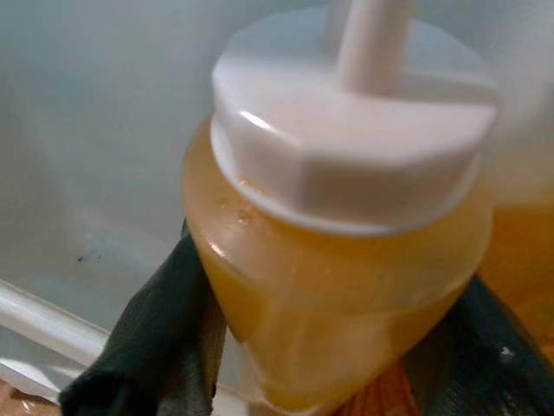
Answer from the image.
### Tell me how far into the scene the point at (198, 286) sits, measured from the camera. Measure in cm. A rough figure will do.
6 cm

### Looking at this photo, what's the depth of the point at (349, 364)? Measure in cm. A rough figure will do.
7 cm

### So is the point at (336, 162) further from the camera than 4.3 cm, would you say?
Yes

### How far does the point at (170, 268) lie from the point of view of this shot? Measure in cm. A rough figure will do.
6 cm

